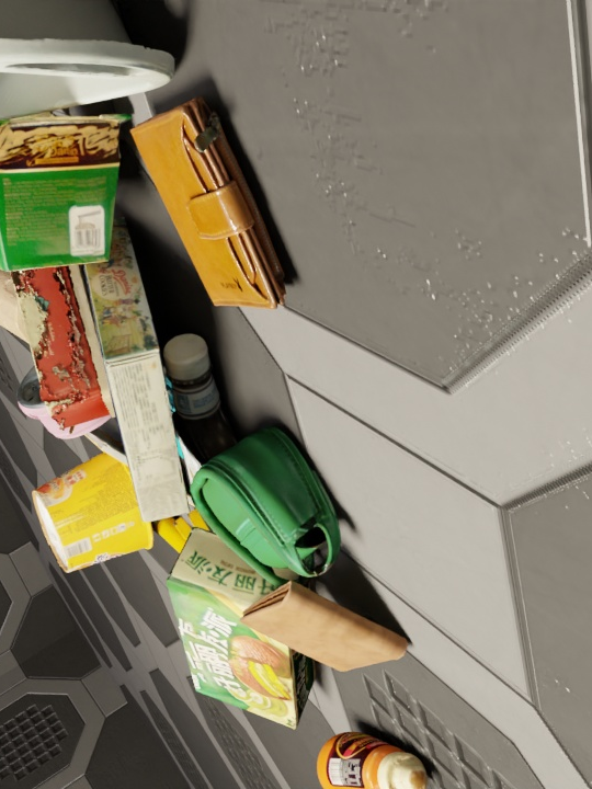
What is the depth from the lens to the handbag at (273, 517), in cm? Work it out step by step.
Edge pixels: (228, 449), (318, 576)
True size parallel to the image plane ≈ 12.1 cm
Size in pixels = √((318 − 228)² + (576 − 449)²) = 156 px
Focal length ≈ 1010 px
Depth = focal length × true size ÷ size in pixels = 1010 × 12.1 ÷ 156 = 78.3 cm
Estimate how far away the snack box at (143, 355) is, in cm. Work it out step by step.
Edge pixels: (114, 225), (177, 517)
True size parallel to the image plane ≈ 24.4 cm
Size in pixels = √((177 − 114)² + (517 − 225)²) = 299 px
Depth = focal length × true size ÷ size in pixels = 1010 × 24.4 ÷ 299 = 82.4 cm
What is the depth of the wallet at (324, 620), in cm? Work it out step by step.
Edge pixels: (263, 597), (394, 660)
True size parallel to the image plane ≈ 11.4 cm
Size in pixels = √((394 − 263)² + (660 − 597)²) = 145 px
Depth = focal length × true size ÷ size in pixels = 1010 × 11.4 ÷ 145 = 79.4 cm
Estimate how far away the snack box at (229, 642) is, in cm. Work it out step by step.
Edge pixels: (188, 537), (296, 727)
True size parallel to the image plane ≈ 20.8 cm
Size in pixels = √((296 − 188)² + (727 − 537)²) = 219 px
Depth = focal length × true size ÷ size in pixels = 1010 × 20.8 ÷ 219 = 95.9 cm
